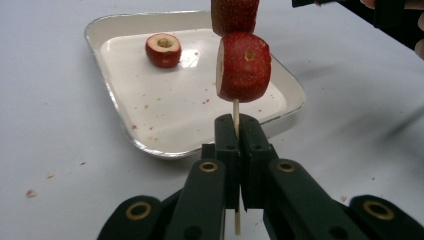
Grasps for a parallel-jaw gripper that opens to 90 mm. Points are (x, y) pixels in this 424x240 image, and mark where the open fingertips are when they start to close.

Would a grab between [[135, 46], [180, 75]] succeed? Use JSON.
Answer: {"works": true}

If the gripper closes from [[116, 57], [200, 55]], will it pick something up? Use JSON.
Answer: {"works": true}

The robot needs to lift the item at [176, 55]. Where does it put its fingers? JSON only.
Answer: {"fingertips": [[131, 52], [191, 61]]}

